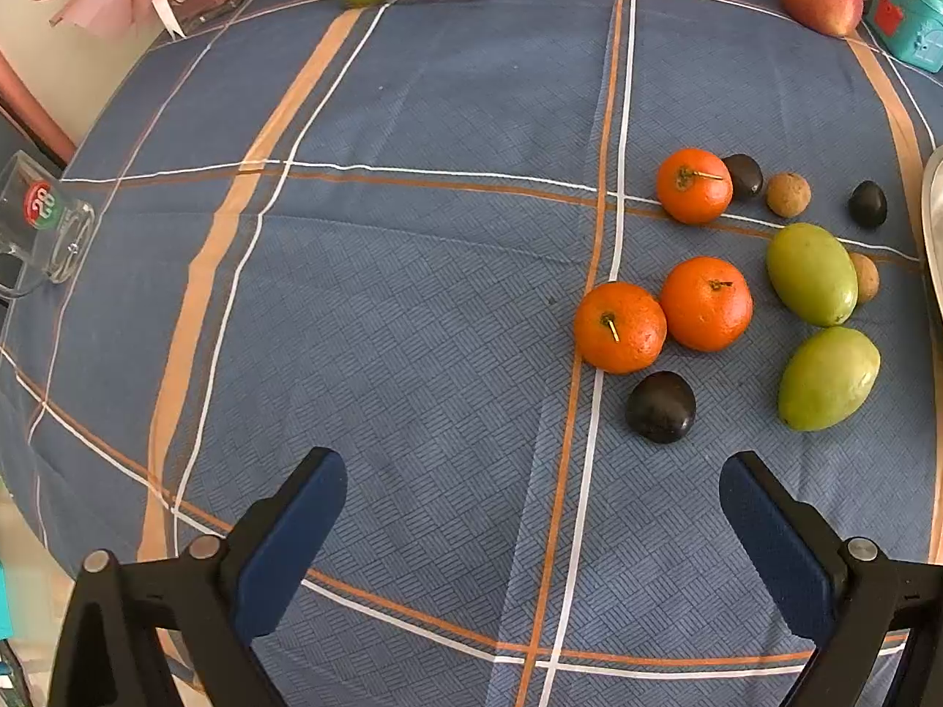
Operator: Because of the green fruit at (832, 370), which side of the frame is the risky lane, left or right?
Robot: Right.
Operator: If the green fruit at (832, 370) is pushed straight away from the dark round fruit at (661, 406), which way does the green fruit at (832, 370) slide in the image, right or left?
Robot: Right.
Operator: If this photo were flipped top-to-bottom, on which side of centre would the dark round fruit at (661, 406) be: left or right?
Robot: Right.
